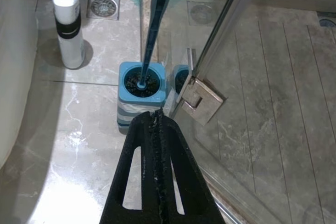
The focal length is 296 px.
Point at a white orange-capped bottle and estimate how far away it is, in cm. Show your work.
Location: (68, 19)
Edges: (55, 21), (80, 18)
Size in the image = √((80 − 55)² + (21 − 18)²) = 25 px
Actual size ≈ 5.8 cm
Distance from the camera = focal length × actual size ÷ size in the image = 296 × 5.8 ÷ 25 = 68.7 cm
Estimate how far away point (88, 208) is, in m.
0.695
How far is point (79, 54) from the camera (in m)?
0.782
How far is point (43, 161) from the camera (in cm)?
72.9
